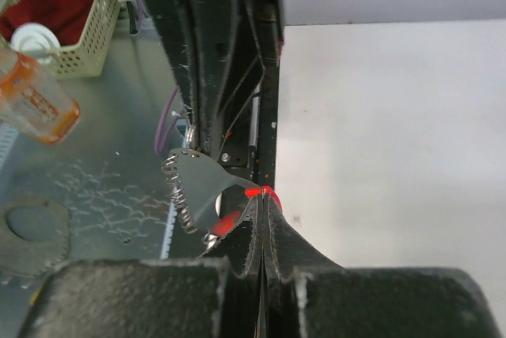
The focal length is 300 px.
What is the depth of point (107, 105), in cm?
58.9
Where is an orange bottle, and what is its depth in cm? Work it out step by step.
Location: (24, 92)
Edge pixels: (2, 119), (38, 63)
Span in pixels = sqrt((38 - 2)^2 + (119 - 63)^2) = 67 px
Physical span: about 10.3 cm
Distance from the camera = focal length * physical span / span in pixels = 300 * 10.3 / 67 = 46.1 cm
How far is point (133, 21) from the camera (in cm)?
67.0
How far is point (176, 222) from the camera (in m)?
0.469
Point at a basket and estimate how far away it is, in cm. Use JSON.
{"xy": [85, 42], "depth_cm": 57.8}
